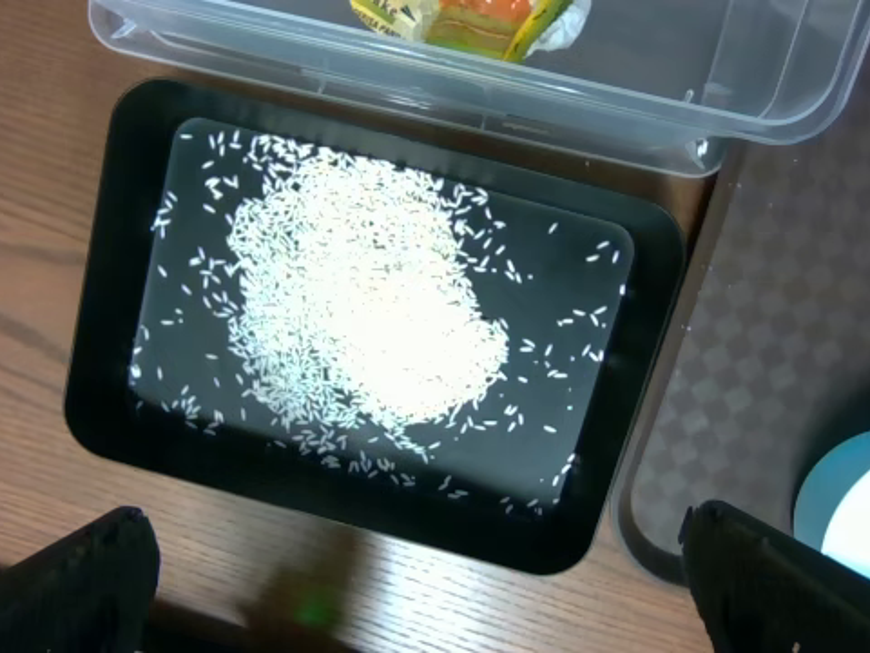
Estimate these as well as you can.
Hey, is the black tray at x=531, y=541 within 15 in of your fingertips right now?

Yes.

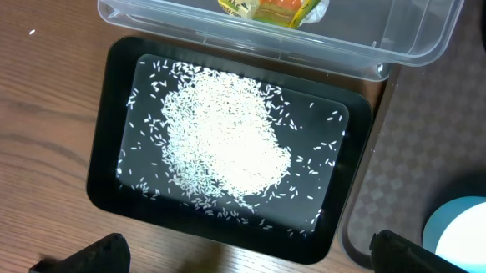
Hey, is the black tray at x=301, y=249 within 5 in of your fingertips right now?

No.

